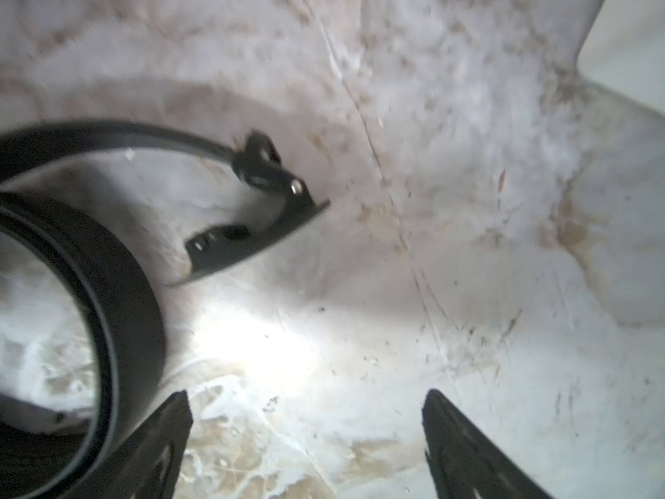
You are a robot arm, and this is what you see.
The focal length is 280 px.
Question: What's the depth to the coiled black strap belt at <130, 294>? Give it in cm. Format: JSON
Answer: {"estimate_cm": 11.8}

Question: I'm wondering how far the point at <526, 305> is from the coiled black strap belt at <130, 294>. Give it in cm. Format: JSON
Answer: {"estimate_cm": 18.9}

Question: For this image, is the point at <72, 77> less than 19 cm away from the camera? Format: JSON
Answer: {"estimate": true}

